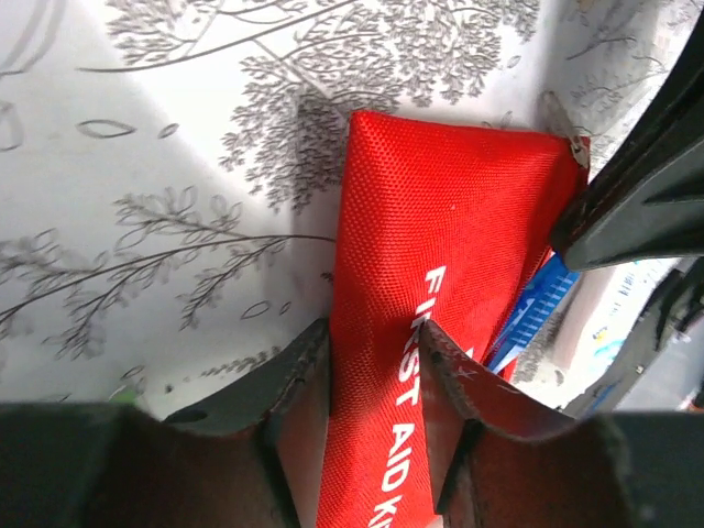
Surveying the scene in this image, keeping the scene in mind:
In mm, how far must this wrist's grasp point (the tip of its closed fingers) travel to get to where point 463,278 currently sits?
36

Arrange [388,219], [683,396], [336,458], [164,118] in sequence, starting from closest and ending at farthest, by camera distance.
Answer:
[164,118] → [388,219] → [336,458] → [683,396]

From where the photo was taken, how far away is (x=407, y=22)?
122 mm

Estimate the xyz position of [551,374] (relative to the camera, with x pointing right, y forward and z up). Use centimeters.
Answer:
(12.0, 27.6, -6.6)

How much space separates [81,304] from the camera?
104 millimetres

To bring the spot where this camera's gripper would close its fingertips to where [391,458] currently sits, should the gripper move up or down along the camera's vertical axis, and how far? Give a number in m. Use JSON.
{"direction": "down", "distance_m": 0.047}

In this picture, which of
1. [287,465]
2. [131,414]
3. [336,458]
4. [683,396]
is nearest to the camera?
[131,414]

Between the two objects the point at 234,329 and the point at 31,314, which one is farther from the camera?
the point at 234,329

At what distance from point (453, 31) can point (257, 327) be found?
0.330ft

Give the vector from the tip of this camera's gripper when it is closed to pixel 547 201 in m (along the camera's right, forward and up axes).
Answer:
(0.067, 0.025, 0.044)

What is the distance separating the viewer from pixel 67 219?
9.5cm

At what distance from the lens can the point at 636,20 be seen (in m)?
0.186

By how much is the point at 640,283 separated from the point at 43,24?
293 mm

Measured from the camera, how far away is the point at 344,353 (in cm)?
13.6

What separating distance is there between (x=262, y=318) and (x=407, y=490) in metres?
0.096

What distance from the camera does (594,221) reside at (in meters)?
0.165

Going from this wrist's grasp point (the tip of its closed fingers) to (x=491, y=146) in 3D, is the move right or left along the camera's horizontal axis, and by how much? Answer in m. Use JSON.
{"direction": "right", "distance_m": 0.036}

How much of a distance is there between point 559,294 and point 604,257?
2.4 centimetres

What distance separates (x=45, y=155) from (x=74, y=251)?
0.064 feet

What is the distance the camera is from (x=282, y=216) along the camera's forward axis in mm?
125

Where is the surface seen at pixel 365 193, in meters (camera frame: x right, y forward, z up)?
(0.004, 0.119, 0.018)

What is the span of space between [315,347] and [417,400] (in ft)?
0.207

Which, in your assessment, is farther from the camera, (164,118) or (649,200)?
(649,200)

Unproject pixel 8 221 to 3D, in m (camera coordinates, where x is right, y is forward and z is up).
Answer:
(-0.063, 0.089, 0.008)

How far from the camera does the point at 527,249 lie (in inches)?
7.09

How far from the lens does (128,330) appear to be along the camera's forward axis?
0.370ft
